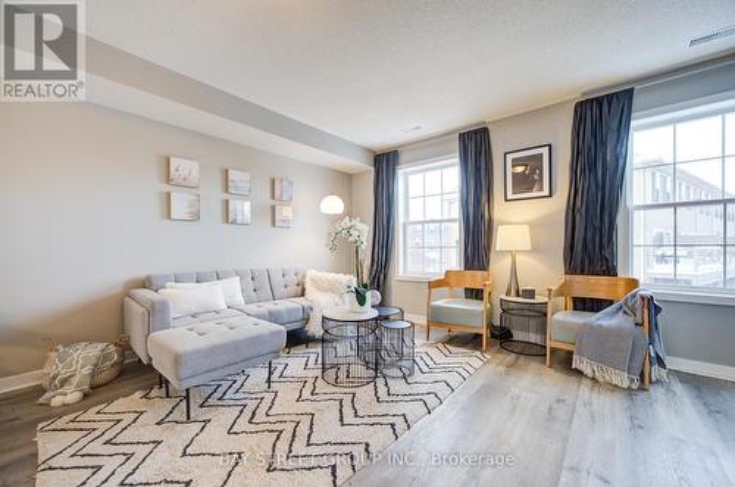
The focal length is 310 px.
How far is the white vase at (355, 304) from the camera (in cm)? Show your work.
Endpoints: (345, 301), (371, 301)
Actual span ≈ 24.0 cm
Apparent span = 371 - 345 = 26 px
Distance = focal length · actual span / apparent span = 310 · 24.0 / 26 = 286.2 cm
